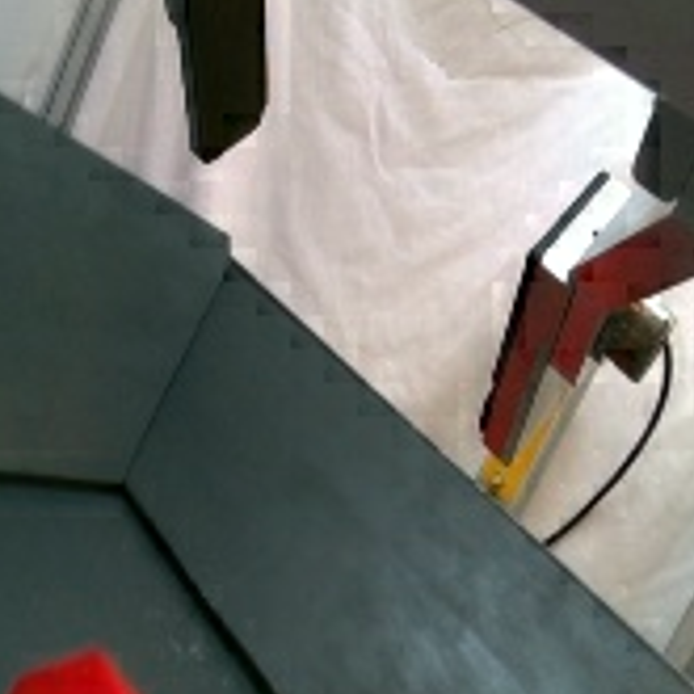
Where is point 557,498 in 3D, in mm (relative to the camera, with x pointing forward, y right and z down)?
(584, 184, 100)

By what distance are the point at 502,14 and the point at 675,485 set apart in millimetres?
408

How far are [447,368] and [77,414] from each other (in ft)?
1.125

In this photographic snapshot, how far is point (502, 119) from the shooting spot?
69.5 centimetres

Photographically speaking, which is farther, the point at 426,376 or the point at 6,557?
the point at 426,376

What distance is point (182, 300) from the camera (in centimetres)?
59.3

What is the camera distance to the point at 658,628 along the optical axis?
0.531 meters

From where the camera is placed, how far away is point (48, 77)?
97.8 centimetres

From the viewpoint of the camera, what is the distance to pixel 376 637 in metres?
0.440

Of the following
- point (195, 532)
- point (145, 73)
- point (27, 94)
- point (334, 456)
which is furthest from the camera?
point (27, 94)

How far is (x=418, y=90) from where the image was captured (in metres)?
0.743

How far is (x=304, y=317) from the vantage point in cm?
72.1

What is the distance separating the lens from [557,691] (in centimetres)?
42.3

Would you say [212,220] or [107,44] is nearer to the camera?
[212,220]

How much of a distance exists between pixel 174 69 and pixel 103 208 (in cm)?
41.0

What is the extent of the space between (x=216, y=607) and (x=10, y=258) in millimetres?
232

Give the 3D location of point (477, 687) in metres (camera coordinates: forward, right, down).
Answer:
(0.422, 0.084, 0.165)

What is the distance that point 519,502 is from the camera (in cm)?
57.1

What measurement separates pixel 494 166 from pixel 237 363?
30.6cm

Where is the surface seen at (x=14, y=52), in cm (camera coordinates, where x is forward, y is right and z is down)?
(95.9, -49.2, -32.8)

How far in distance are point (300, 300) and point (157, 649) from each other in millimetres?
383

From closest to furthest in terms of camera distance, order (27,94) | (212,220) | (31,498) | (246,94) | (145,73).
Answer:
(246,94) < (31,498) < (212,220) < (145,73) < (27,94)

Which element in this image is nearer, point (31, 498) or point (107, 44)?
point (31, 498)
